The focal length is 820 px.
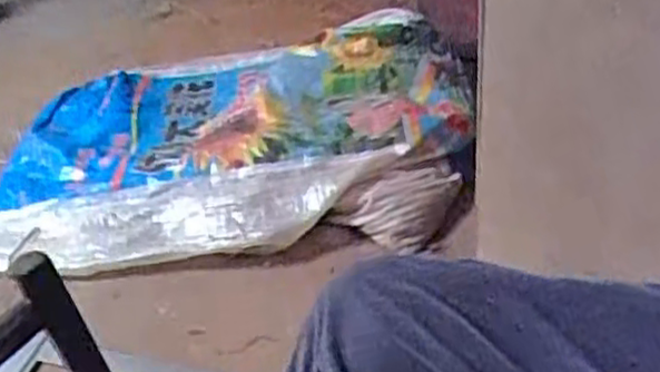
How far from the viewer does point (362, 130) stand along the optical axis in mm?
1325

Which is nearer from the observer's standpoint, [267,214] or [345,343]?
[345,343]

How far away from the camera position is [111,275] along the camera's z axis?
119.2 cm

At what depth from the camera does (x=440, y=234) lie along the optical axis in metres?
1.230

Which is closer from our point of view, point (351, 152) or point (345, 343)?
point (345, 343)

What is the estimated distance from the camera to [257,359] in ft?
3.577

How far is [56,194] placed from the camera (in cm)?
134.2

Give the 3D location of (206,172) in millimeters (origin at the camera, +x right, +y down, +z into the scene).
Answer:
(-194, -22, 1275)

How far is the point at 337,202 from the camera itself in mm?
1211

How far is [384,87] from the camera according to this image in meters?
1.418

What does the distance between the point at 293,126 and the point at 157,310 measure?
0.367 meters

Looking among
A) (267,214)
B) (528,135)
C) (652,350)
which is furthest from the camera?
(267,214)

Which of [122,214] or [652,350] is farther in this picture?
[122,214]

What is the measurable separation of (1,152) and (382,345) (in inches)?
45.93

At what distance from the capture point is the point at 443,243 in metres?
1.213

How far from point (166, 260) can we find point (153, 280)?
0.139 feet

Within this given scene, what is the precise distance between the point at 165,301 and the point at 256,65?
53.7 centimetres

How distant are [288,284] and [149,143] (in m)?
0.382

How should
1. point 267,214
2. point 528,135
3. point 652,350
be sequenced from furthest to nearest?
point 267,214 > point 528,135 > point 652,350

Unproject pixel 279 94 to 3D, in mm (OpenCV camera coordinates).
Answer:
(-86, -156, 1393)

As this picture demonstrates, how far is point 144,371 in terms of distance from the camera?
1.049 metres

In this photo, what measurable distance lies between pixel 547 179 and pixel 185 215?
53.6cm

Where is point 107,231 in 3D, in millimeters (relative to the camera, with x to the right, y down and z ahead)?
(-344, 70, 1245)
